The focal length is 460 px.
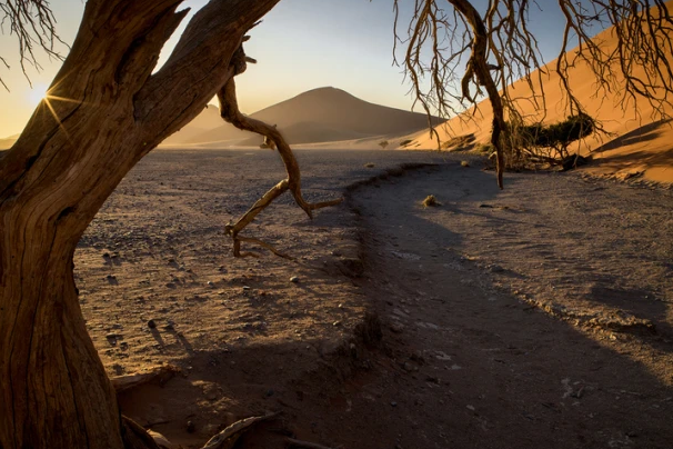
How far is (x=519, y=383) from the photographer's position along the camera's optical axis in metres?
3.96

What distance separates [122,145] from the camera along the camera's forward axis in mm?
1590

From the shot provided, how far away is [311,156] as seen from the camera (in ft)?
88.6

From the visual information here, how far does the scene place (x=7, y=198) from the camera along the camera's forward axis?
142cm

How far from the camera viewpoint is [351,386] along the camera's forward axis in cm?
353

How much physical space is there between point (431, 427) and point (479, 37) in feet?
8.83

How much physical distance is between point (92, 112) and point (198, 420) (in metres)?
2.00

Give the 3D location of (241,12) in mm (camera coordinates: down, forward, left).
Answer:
(-790, 1746, 355)

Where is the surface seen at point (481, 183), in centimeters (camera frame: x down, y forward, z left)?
(-129, 1477, -467)

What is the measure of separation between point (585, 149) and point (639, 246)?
12.1 m

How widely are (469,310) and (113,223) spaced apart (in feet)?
19.2

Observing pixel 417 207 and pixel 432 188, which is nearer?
pixel 417 207

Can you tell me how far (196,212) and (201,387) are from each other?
6.41 meters

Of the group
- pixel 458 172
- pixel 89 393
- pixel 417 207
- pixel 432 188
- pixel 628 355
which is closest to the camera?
pixel 89 393

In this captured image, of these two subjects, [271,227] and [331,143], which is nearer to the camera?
[271,227]

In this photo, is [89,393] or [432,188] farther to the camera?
[432,188]

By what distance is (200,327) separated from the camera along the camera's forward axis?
3949 mm

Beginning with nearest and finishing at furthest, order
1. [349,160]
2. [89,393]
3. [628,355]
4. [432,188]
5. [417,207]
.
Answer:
[89,393] < [628,355] < [417,207] < [432,188] < [349,160]

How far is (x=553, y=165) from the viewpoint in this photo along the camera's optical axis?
53.7ft

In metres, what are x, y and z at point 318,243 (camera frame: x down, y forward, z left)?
(0.29, 6.61, 0.26)

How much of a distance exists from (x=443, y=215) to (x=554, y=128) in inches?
452

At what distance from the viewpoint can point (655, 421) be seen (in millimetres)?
3385

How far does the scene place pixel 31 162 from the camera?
1.48m
